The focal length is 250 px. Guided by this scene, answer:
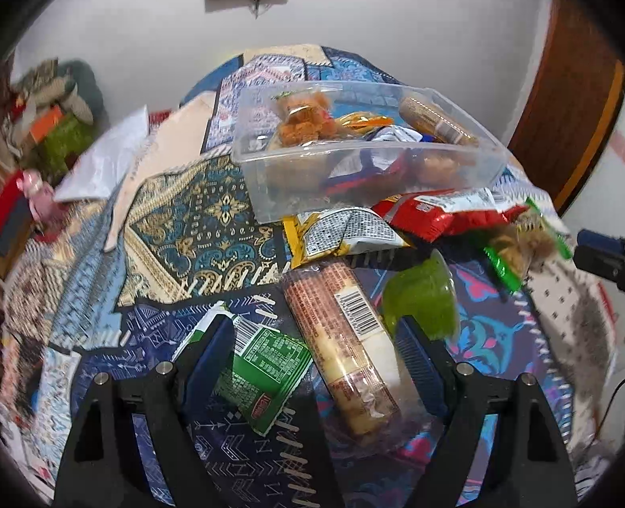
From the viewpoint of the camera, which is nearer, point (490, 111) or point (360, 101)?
point (360, 101)

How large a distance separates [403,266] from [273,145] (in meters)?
0.139

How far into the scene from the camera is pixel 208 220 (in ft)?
0.672

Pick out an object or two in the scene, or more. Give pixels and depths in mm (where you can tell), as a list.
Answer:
- red packet [434, 213]: 134 mm
- clear bin [355, 183]

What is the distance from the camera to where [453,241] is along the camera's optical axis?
18.7 cm

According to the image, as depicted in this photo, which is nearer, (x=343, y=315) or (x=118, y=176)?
(x=343, y=315)

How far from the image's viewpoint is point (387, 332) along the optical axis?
0.403 feet

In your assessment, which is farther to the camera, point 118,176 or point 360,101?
point 118,176

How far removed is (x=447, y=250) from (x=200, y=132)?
35.6 cm

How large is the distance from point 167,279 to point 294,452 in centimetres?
15.2

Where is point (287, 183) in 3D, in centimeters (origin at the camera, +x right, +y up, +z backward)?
(-1.8, 5.1, -17.1)

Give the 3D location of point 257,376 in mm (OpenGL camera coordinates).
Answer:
(-28, -62, -110)

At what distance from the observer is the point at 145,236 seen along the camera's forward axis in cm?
19.4

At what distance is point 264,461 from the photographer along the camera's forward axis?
94 mm

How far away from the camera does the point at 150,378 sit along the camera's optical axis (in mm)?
62

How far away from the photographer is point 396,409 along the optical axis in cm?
9.7

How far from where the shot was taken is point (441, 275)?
0.377 ft

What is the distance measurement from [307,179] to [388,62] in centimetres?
145.5
